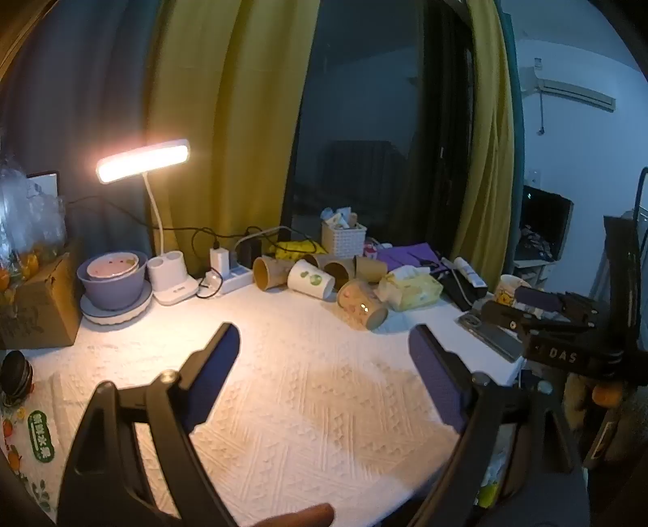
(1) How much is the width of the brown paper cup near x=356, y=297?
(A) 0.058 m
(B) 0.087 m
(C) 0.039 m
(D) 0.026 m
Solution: (A)
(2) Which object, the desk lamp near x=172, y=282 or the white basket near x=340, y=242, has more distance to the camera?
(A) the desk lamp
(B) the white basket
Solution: (B)
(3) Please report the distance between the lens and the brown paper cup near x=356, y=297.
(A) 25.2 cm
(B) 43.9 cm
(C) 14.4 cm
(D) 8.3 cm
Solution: (B)
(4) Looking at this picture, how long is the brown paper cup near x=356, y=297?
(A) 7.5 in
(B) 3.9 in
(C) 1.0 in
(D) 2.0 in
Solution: (B)
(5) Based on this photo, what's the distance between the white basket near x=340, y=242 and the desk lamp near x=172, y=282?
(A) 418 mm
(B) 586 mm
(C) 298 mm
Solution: (A)
